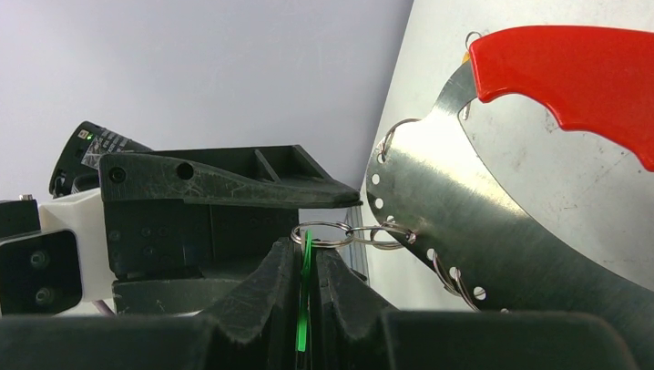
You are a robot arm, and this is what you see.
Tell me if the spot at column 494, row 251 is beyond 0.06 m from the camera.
yes
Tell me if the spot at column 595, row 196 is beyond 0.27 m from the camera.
no
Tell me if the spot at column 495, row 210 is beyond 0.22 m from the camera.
no
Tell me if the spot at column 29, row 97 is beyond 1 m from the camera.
no
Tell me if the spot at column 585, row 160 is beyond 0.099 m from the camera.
yes
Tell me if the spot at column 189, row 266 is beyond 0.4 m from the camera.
no
